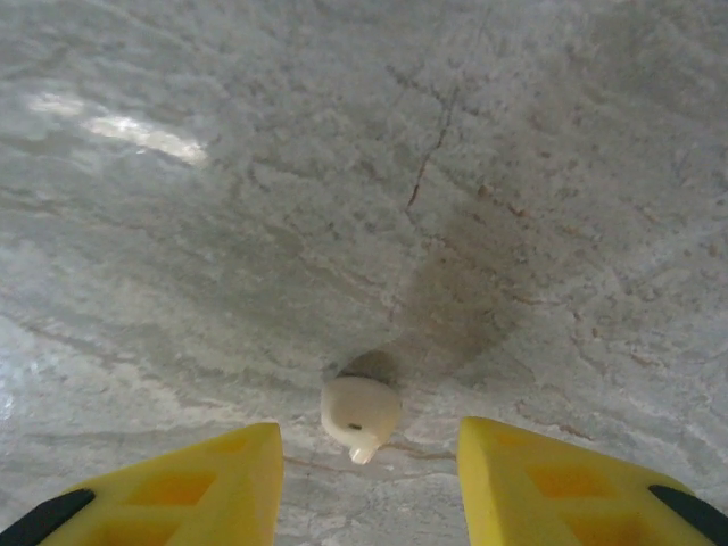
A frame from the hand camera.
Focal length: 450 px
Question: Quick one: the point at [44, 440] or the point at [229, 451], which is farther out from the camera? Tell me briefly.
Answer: The point at [44, 440] lies farther out.

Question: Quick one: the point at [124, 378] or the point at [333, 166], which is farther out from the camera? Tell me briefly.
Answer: The point at [124, 378] lies farther out.

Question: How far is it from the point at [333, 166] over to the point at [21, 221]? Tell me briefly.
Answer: They're about 5.6 centimeters apart.

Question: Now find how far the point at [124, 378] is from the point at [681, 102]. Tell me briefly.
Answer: That's roughly 12.0 centimeters.

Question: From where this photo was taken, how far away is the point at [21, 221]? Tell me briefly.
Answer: That's 7.7 centimeters.

